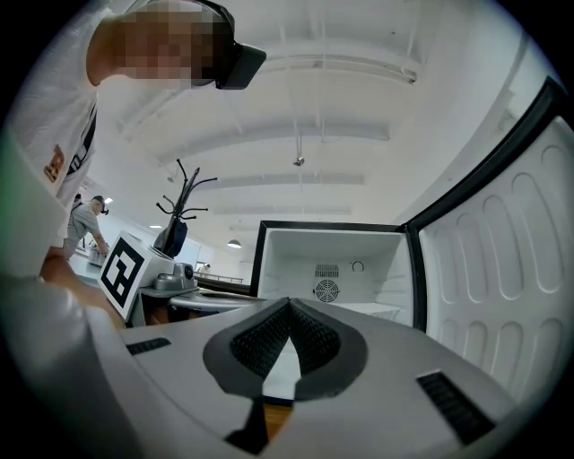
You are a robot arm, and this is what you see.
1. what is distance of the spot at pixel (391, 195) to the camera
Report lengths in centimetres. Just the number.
257.8
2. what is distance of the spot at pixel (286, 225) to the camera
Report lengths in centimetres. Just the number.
38.7
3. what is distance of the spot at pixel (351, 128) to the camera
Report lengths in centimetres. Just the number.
236.2
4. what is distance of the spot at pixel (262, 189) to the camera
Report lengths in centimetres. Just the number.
420.8
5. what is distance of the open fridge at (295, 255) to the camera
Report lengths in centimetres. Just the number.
53.5
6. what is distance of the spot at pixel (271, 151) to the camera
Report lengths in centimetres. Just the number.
299.6
